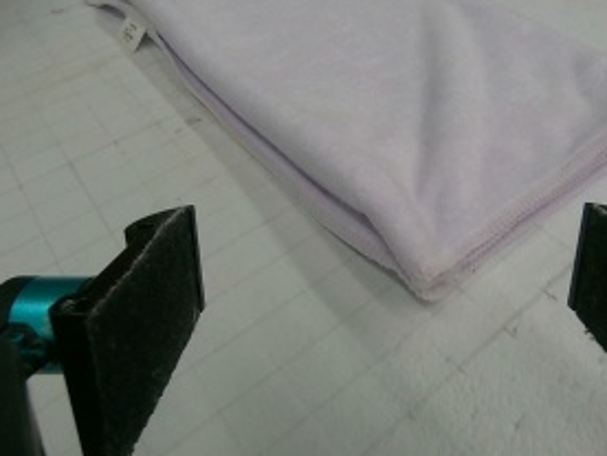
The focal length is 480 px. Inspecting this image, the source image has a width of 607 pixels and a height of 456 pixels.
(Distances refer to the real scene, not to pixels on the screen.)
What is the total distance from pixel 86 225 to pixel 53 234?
1.4cm

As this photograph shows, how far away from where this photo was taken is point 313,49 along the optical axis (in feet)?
0.946

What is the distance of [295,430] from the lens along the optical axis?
151 millimetres

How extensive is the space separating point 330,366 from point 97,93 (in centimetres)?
21.4

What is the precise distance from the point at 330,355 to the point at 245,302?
0.127 feet

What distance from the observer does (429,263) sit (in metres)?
0.164

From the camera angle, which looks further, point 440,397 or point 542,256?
point 542,256

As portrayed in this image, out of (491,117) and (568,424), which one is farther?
(491,117)

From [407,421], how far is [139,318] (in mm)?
102

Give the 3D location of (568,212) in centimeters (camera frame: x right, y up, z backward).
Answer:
(11.4, 0.7, -19.7)

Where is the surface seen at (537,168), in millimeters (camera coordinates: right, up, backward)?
(107, 27, -210)

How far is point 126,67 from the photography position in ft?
0.977

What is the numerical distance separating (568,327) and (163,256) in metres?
0.144

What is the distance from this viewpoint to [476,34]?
289mm

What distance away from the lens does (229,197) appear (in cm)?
21.7

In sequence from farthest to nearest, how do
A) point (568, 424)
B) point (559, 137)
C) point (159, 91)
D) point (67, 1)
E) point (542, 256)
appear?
point (67, 1) → point (159, 91) → point (559, 137) → point (542, 256) → point (568, 424)

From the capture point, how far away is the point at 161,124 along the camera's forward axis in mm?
256

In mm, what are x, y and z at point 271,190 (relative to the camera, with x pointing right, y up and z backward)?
(-14, 17, -217)

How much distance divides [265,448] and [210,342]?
42mm

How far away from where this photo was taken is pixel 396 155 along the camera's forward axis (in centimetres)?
22.3

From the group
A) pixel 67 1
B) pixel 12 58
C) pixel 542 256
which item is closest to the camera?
pixel 542 256

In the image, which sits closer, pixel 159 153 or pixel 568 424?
pixel 568 424

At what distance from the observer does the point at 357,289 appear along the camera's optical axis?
181 millimetres
